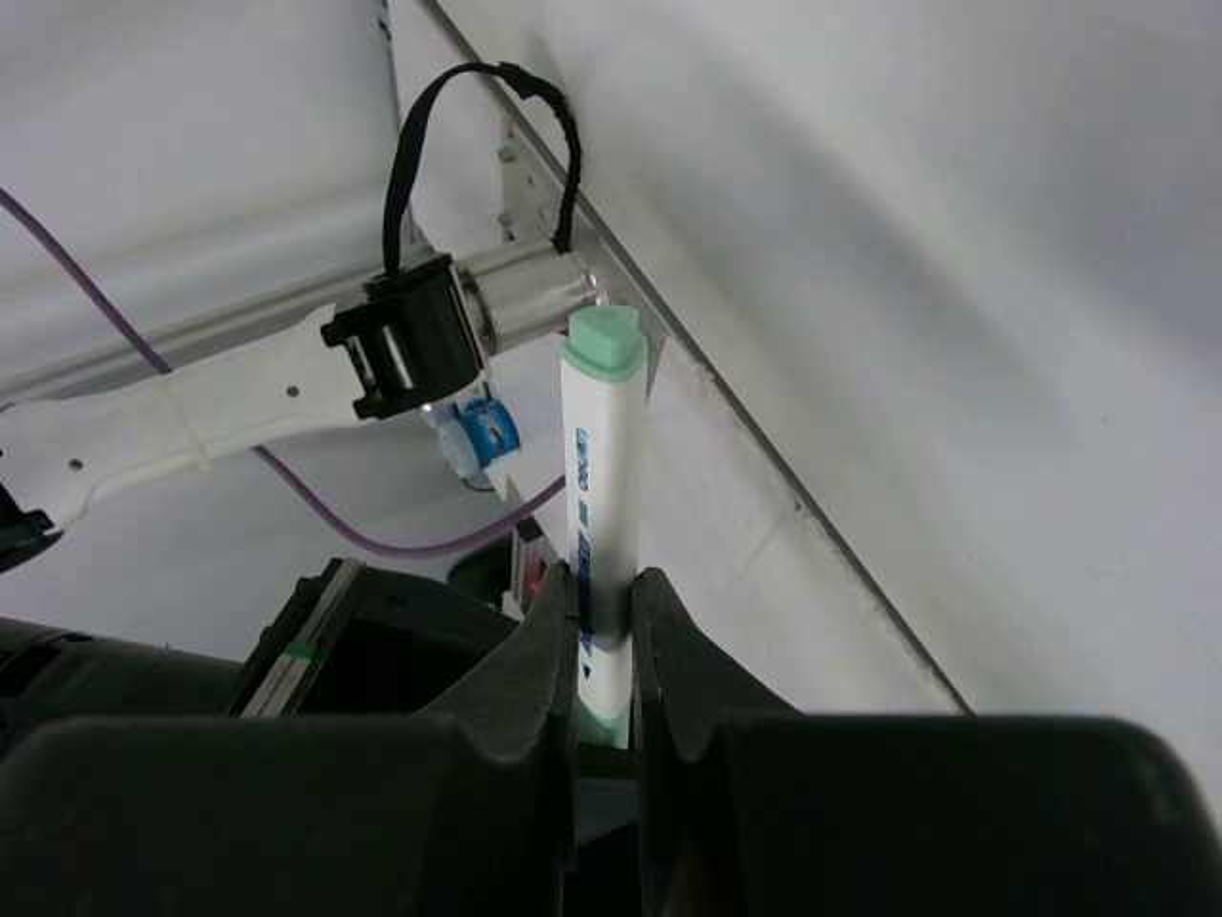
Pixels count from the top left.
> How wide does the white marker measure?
~1.2 cm.
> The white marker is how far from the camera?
~10.6 cm.
